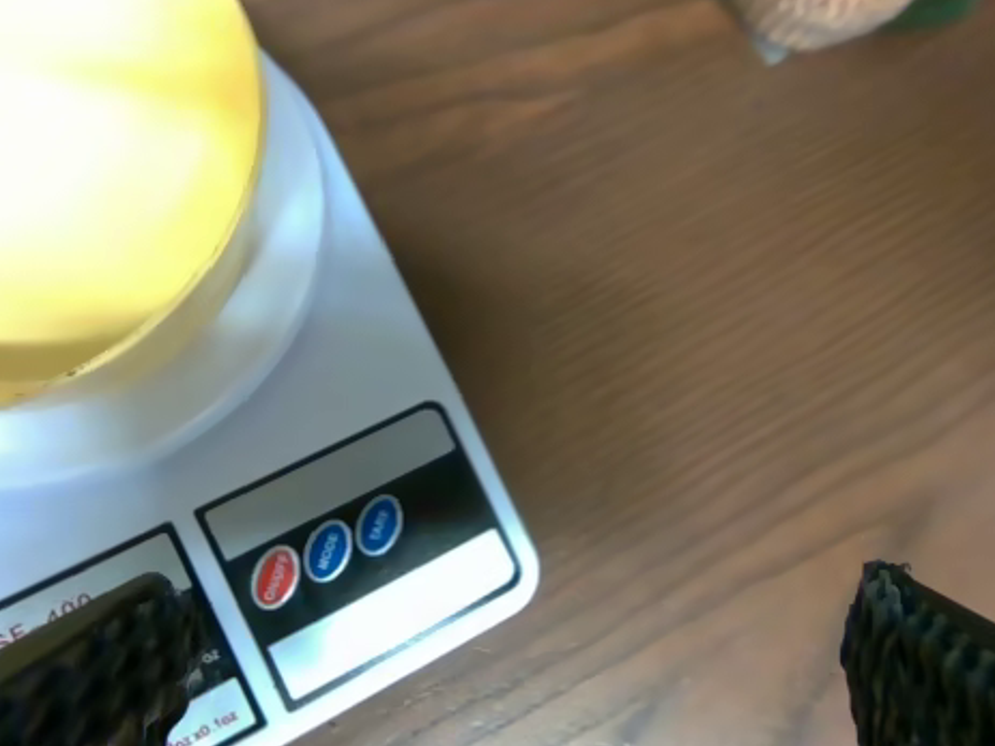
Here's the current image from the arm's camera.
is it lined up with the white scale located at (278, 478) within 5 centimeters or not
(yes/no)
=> No.
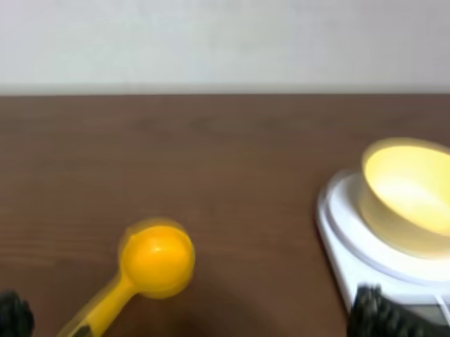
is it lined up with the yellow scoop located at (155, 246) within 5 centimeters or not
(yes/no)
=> No.
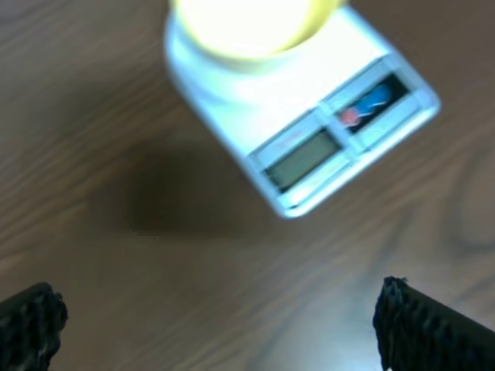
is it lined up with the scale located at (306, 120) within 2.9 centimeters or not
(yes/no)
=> No.
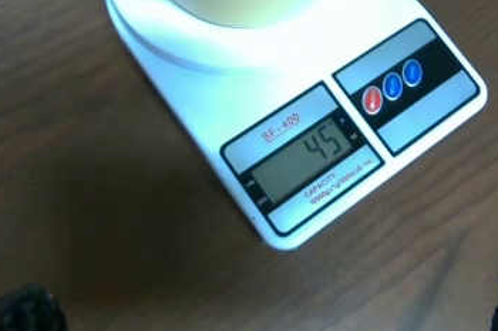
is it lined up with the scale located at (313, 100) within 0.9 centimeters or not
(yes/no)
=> No.
